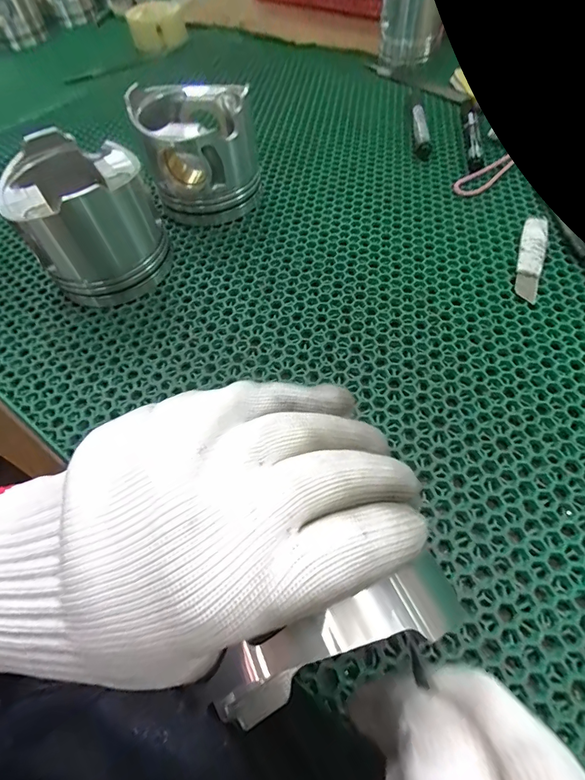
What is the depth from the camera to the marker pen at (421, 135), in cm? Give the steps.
Opposite edges: (416, 103), (425, 160)
Actual size across the line of sight ≈ 6.9 cm
Apparent size = √((425 - 416)² + (160 - 103)²) = 58 px
Focal length ≈ 390 px
Depth = focal length · actual size / apparent size = 390 · 6.9 / 58 = 46.4 cm
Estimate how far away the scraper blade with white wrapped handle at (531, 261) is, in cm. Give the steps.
Opposite edges: (538, 217), (526, 301)
Actual size across the line of sight ≈ 7.7 cm
Apparent size = √((538 - 526)² + (301 - 217)²) = 85 px
Depth = focal length · actual size / apparent size = 390 · 7.7 / 85 = 35.3 cm
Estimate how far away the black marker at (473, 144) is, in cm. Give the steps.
Opposite edges: (469, 109), (477, 170)
Actual size across the line of sight ≈ 7.1 cm
Apparent size = √((477 - 469)² + (170 - 109)²) = 62 px
Depth = focal length · actual size / apparent size = 390 · 7.1 / 62 = 44.7 cm
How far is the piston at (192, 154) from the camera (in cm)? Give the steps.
Opposite edges: (192, 84), (192, 225)
Actual size across the line of sight ≈ 14.5 cm
Apparent size = 225 - 84 = 141 px
Depth = focal length · actual size / apparent size = 390 · 14.5 / 141 = 40.1 cm
